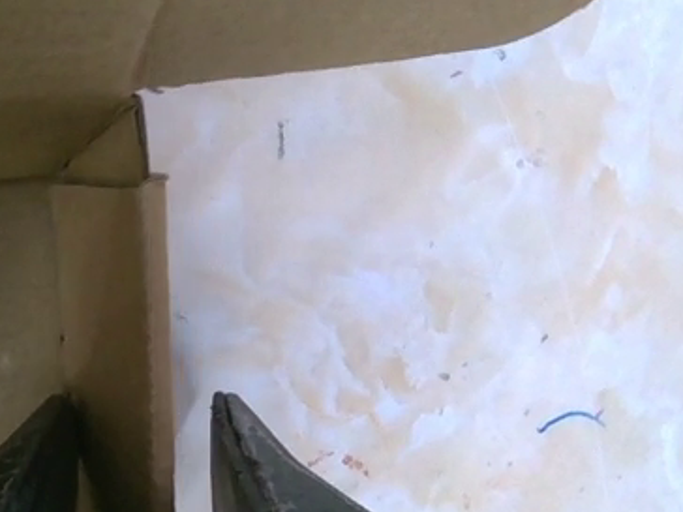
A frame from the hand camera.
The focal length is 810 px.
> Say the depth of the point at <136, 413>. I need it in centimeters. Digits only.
10.8
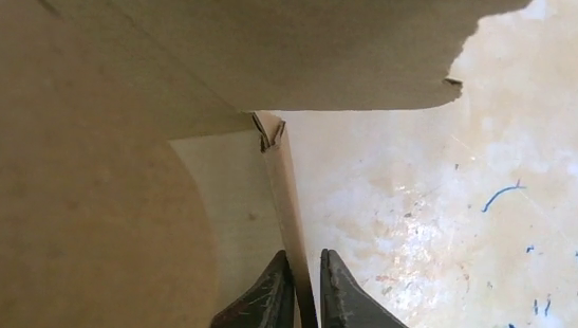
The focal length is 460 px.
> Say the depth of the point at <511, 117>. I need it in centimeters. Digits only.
18.8
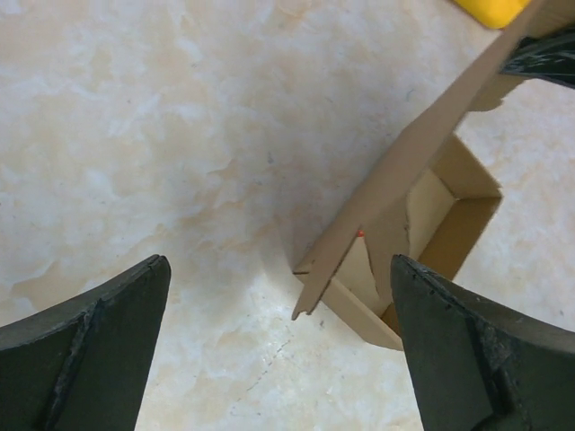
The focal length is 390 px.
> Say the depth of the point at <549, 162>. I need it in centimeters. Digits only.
50.2
